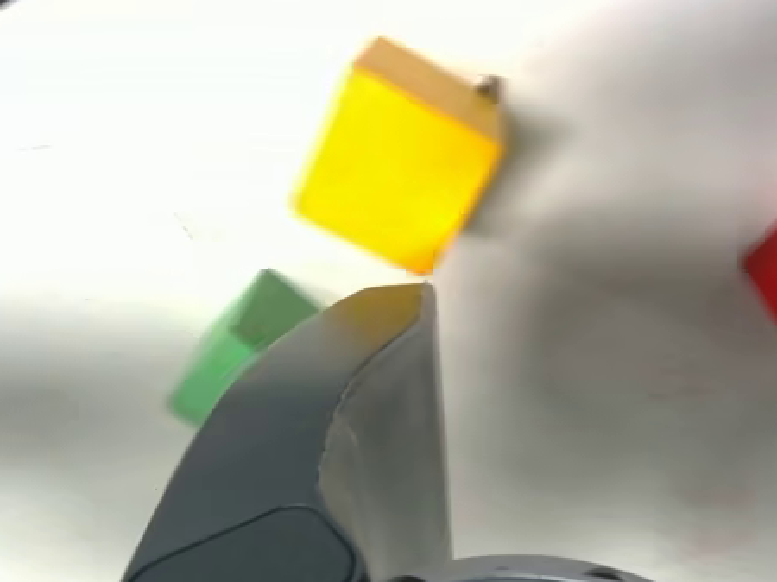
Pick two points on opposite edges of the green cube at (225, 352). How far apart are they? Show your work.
Actual size ≈ 5.4 cm
Endpoints: (172, 405), (293, 287)
Size in pixels = sqrt((293 - 172)^2 + (405 - 287)^2) = 169 px
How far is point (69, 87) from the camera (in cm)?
19.6
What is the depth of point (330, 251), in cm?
22.0
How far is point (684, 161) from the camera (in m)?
0.19
